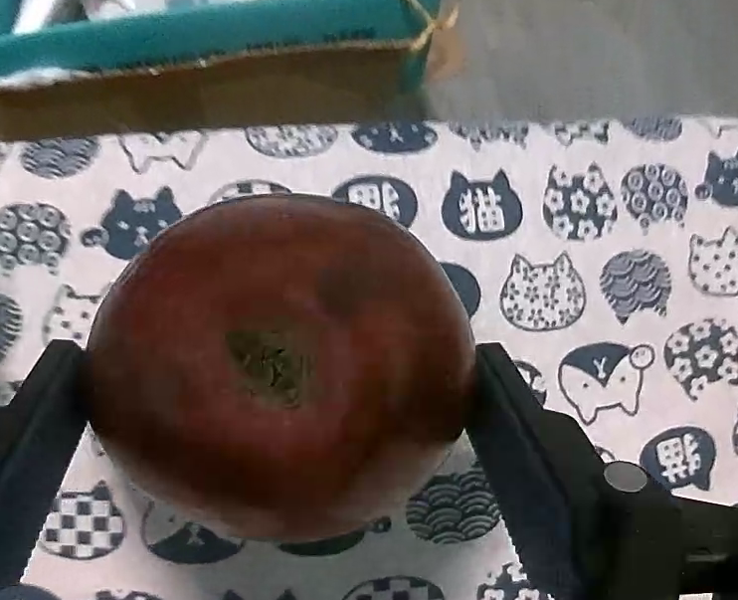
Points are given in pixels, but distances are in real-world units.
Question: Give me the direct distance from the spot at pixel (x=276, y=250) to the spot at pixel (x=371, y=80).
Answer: I'd say 39.3 centimetres.

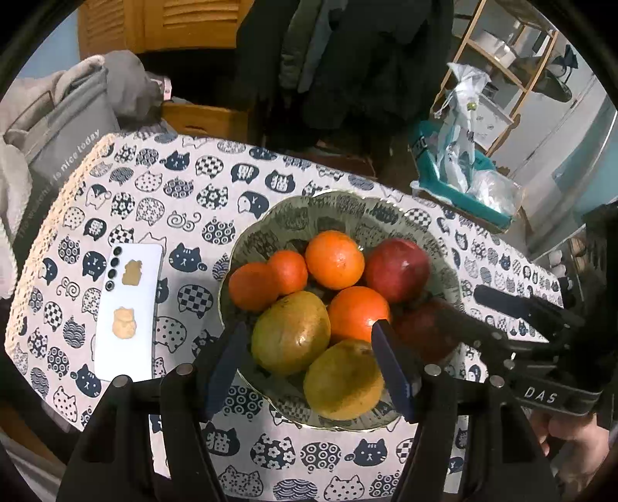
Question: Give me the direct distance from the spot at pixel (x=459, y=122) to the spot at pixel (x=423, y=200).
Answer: I'd say 27.9 centimetres.

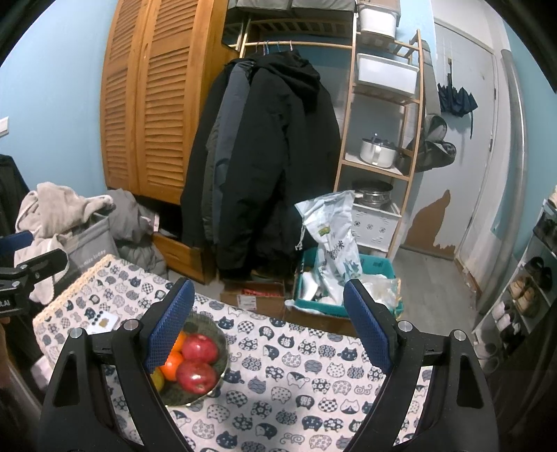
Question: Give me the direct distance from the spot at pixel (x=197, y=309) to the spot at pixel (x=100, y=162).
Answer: I'd say 113.7 centimetres.

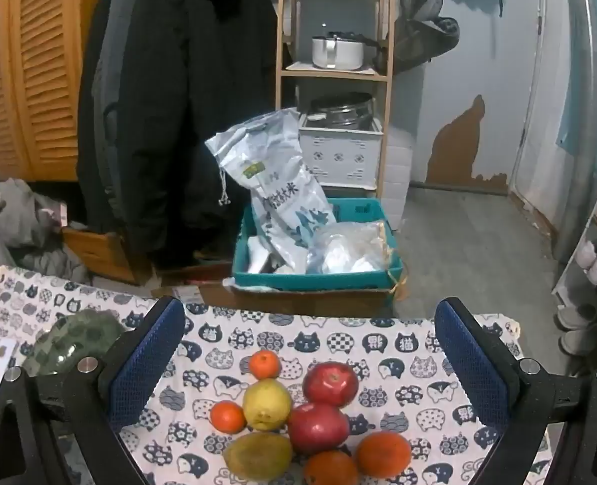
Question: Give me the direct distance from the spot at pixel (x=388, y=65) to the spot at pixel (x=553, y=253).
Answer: I'd say 125.7 centimetres.

